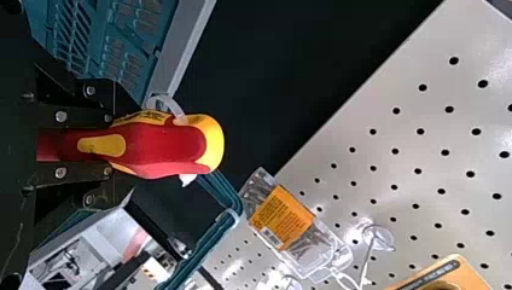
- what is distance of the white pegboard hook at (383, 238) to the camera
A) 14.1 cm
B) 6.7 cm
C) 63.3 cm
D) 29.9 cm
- D
